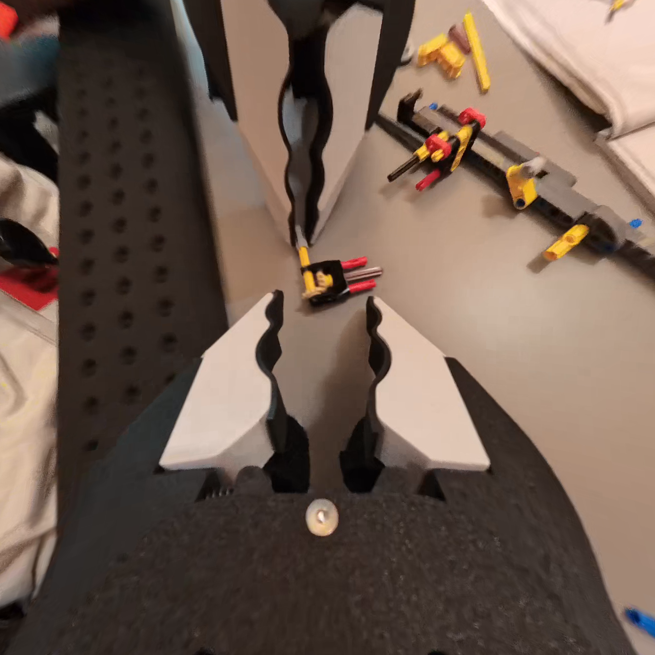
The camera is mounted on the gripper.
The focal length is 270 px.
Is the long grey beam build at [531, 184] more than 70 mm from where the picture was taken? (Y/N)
Y
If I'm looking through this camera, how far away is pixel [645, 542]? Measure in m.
0.119 m, roughly.
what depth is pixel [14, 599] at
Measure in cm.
The camera is 19.6 cm from pixel [14, 599].
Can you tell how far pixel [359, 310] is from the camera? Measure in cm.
It's 16.1 cm away.
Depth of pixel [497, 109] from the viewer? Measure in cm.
Looks like 18.2 cm.
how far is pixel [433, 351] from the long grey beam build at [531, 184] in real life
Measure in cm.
Somewhere around 12.8 cm.
